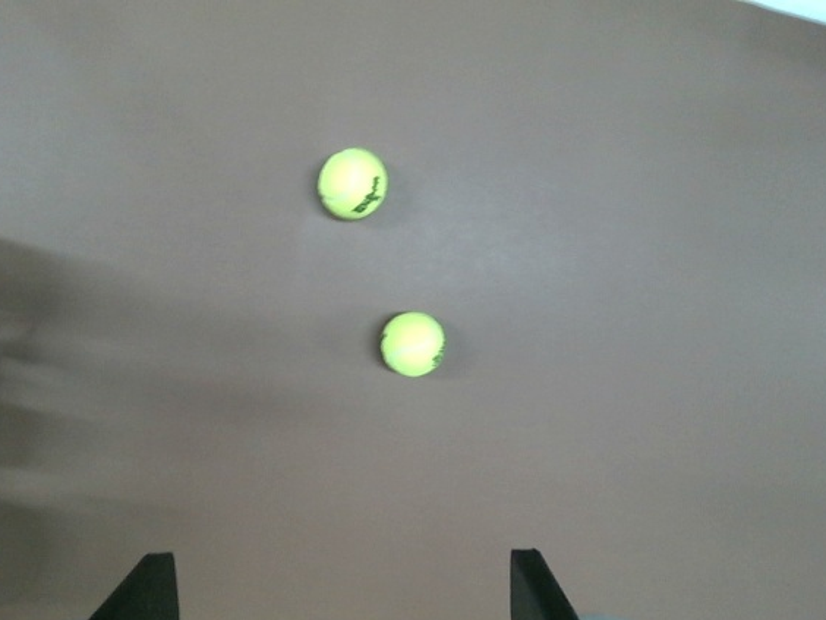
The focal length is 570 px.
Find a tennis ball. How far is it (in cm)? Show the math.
Location: (353, 176)
Edges: (352, 148), (352, 219)
Size in pixels = 219 - 148 = 71 px
Physical size ≈ 6.7 cm
Depth = focal length · physical size / size in pixels = 570 · 6.7 / 71 = 53.8 cm
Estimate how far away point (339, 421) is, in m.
0.651
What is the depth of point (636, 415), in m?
0.675
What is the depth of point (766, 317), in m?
0.667
